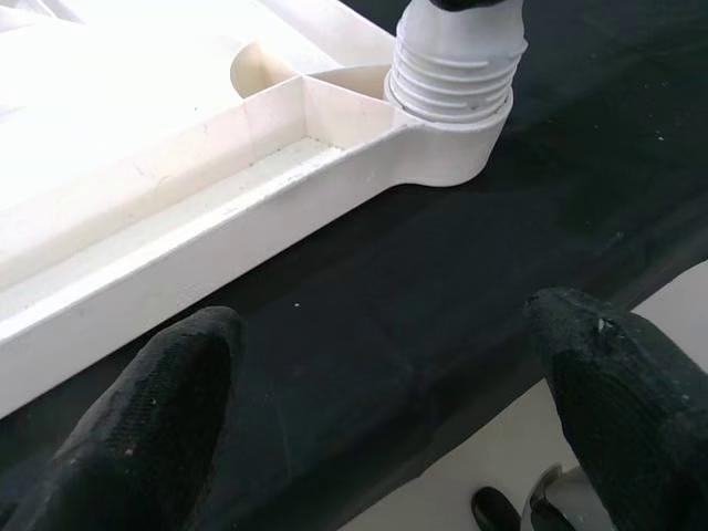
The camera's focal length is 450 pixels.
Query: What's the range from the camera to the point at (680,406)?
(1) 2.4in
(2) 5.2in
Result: 1
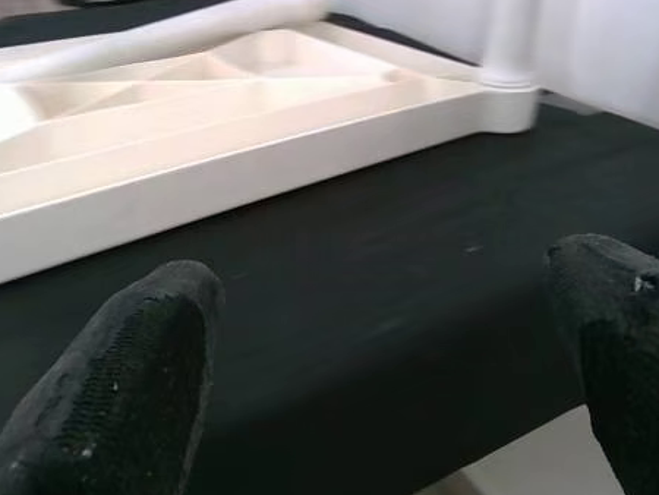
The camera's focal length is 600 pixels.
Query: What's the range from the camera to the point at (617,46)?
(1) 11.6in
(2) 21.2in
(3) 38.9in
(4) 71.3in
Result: 2
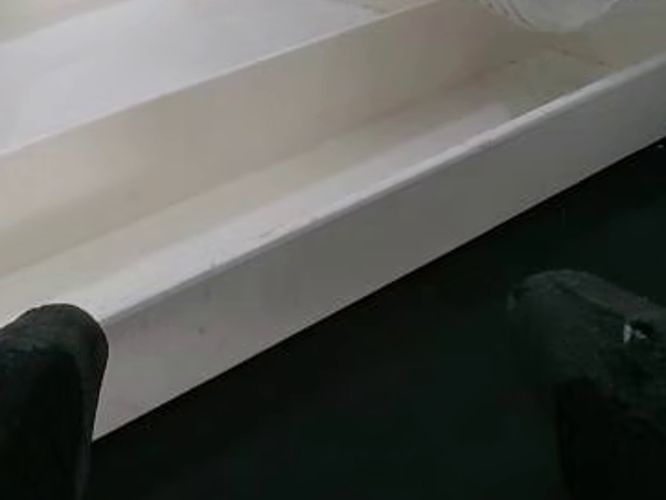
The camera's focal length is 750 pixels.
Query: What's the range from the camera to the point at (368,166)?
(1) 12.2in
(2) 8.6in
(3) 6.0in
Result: 2
